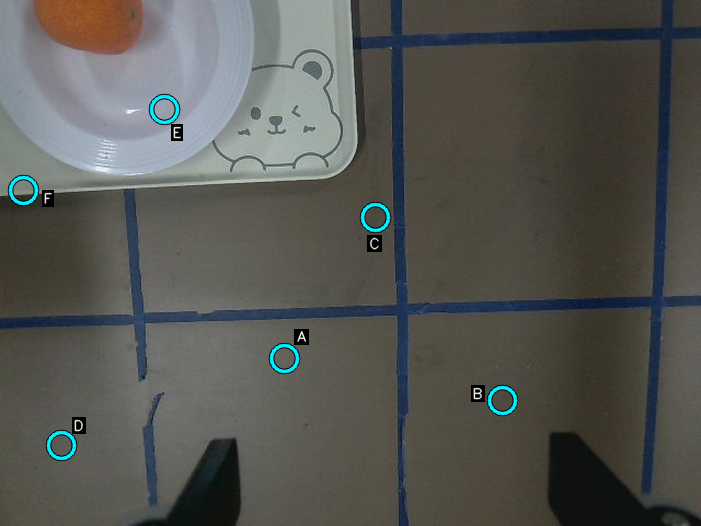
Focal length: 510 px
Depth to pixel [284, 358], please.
48 centimetres
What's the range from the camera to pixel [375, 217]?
46 centimetres
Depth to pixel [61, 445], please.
48 centimetres
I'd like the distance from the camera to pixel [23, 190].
45 centimetres
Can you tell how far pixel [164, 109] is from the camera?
45 centimetres
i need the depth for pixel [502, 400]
49 centimetres
